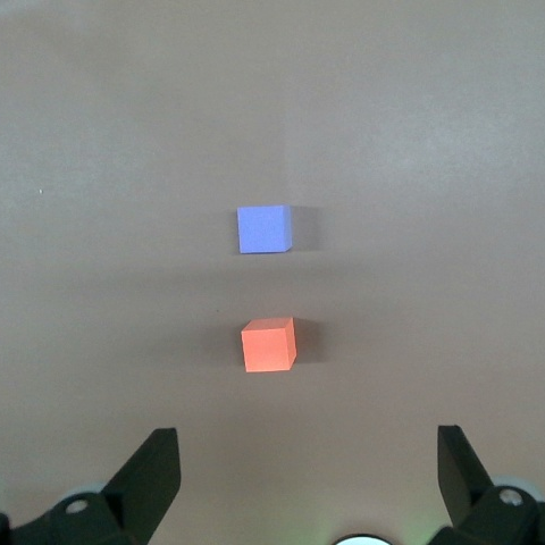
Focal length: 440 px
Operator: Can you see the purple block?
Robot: Yes
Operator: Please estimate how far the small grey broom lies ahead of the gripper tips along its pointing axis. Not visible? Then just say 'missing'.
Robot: missing
